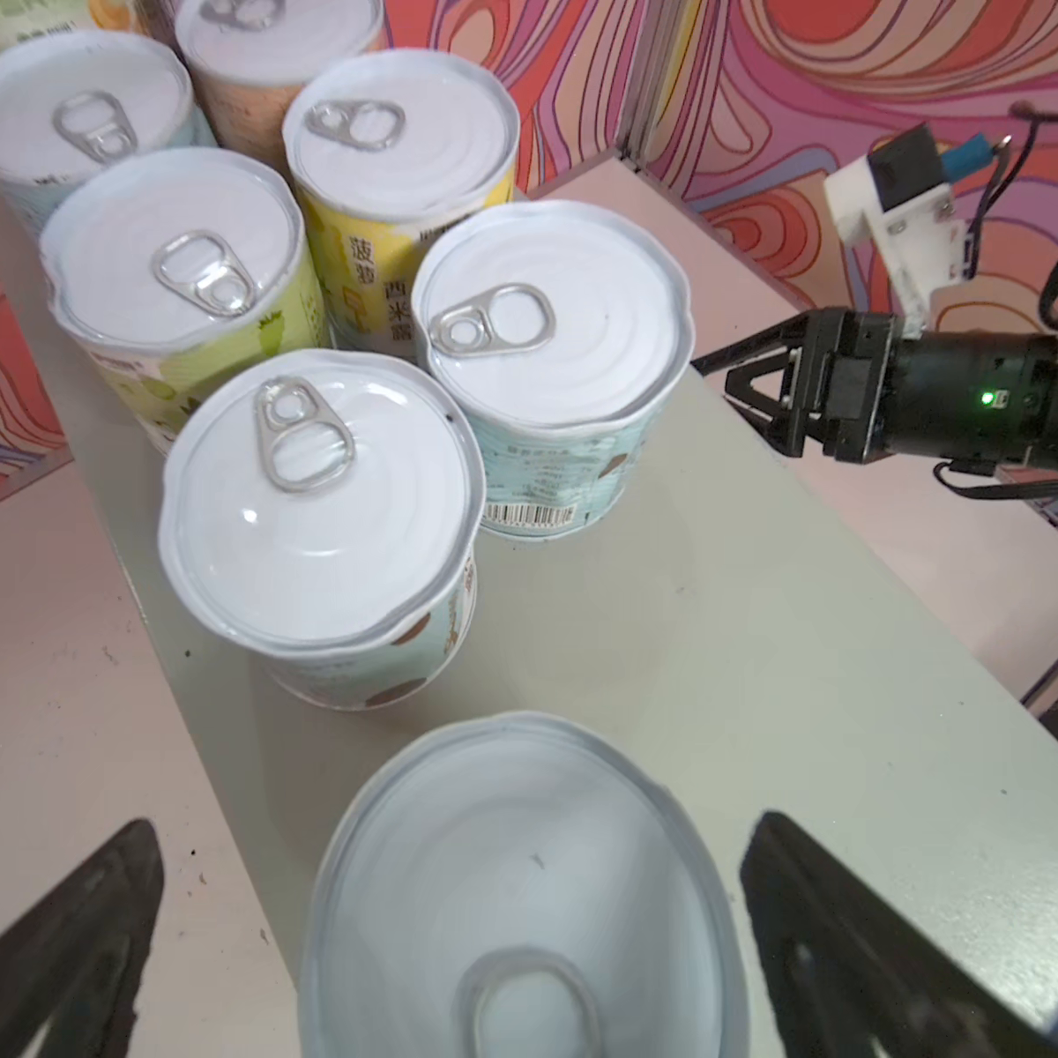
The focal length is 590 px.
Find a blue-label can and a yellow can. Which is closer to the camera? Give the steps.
Blue-label can: pixel (551, 295), depth ≈ 16.3 cm
Yellow can: pixel (404, 122), depth ≈ 19.2 cm
Depths: 16.3 < 19.2
Answer: blue-label can
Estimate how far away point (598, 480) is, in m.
0.174
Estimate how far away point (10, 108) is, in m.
0.195
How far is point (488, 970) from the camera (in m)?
0.100
